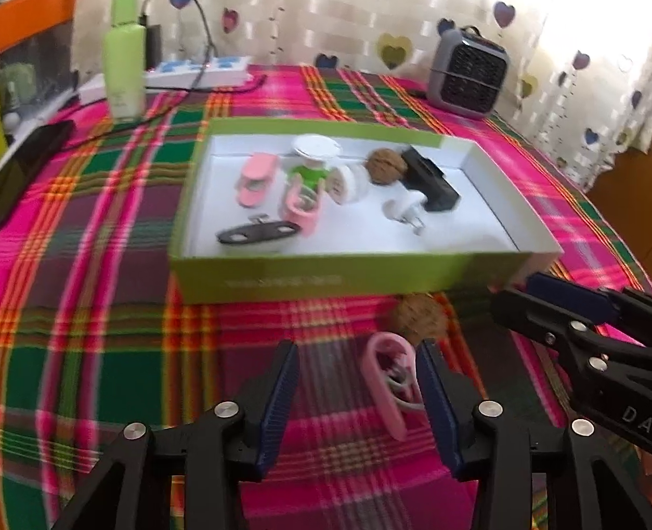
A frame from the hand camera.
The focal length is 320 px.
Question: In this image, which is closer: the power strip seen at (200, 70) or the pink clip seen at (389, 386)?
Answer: pink clip

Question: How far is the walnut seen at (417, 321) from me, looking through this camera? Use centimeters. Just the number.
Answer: 14.5

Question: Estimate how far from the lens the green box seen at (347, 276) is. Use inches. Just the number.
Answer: 6.1

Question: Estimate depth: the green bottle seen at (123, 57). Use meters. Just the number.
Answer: 0.224

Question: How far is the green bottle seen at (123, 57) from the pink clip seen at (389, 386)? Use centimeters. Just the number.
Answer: 36.3

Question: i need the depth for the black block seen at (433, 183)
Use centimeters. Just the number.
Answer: 22.7

